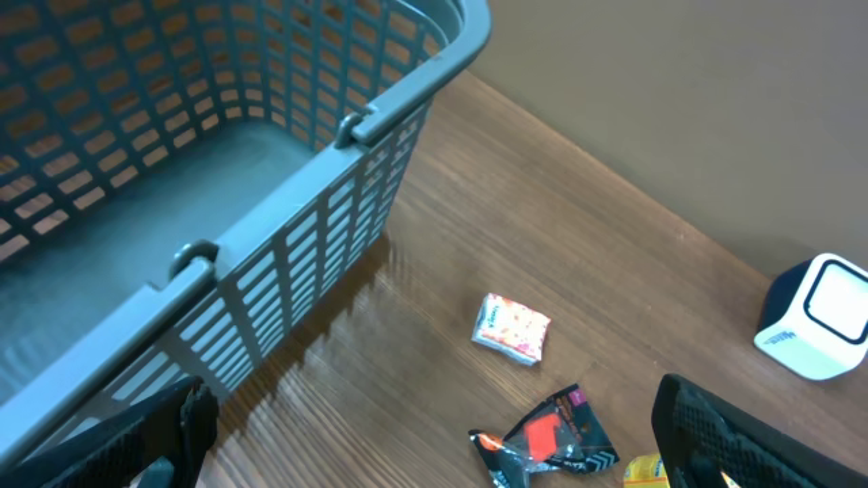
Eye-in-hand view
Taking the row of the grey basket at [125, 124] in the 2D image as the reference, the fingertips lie below it.
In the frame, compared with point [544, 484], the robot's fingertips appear higher.
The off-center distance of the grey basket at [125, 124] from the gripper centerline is 29.0 cm to the left.
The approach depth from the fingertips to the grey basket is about 34.4 cm.
